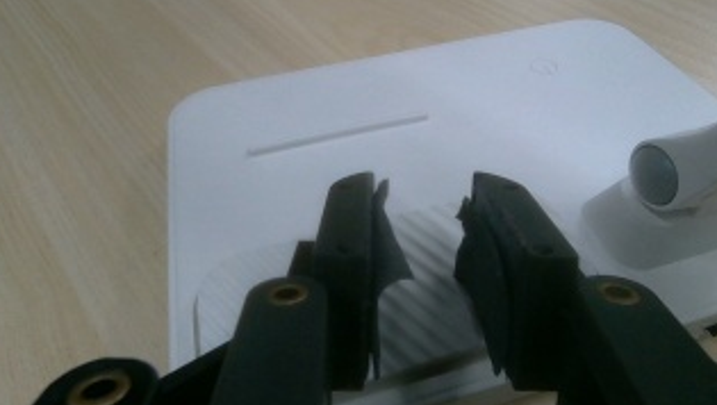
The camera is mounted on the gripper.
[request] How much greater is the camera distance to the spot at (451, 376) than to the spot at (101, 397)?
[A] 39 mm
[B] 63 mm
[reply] A
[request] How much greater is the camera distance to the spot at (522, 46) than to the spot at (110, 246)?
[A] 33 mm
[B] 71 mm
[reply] A
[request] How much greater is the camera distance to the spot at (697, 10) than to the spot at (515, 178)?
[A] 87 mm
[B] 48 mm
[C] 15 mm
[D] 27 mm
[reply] A
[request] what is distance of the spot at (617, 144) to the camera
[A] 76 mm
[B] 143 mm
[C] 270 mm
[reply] B
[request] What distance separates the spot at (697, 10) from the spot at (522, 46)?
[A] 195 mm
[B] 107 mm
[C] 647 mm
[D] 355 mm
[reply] B
